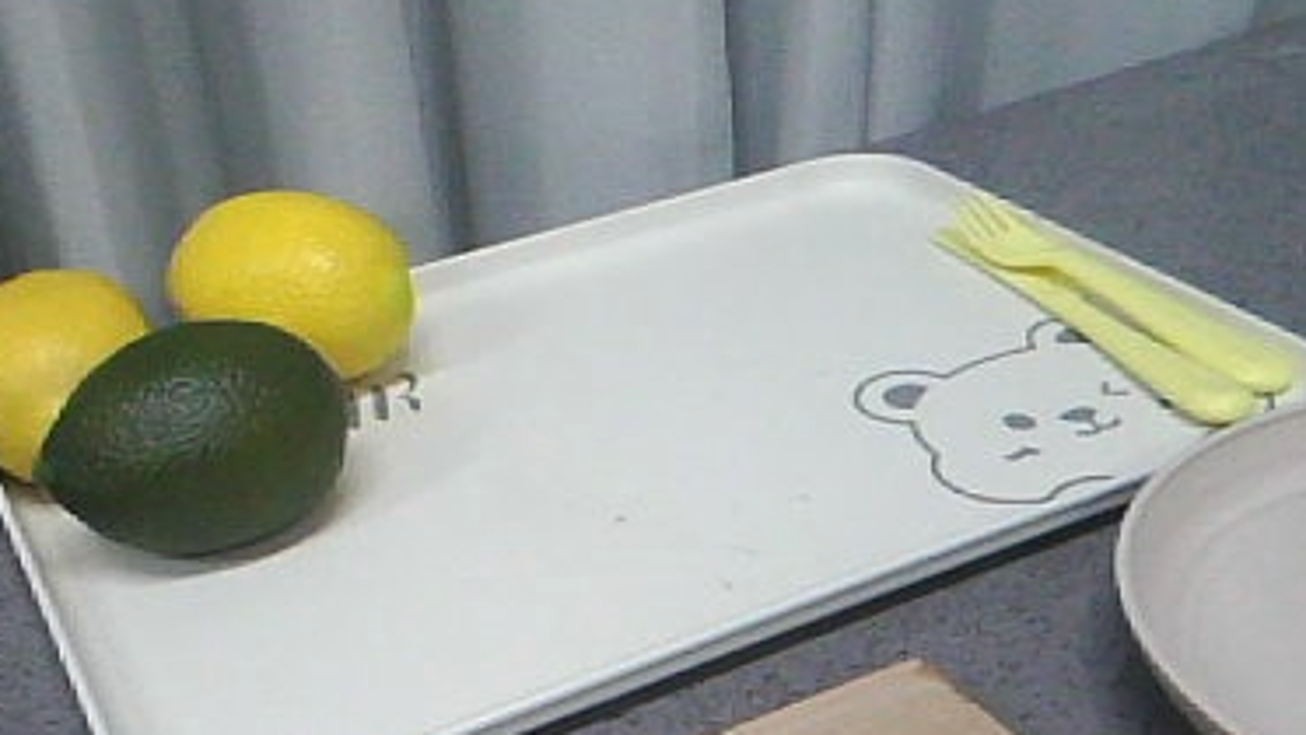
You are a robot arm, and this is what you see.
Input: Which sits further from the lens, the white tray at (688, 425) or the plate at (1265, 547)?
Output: The white tray
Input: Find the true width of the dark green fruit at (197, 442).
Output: 3.2 inches
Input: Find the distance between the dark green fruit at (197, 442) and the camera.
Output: 18.6 inches
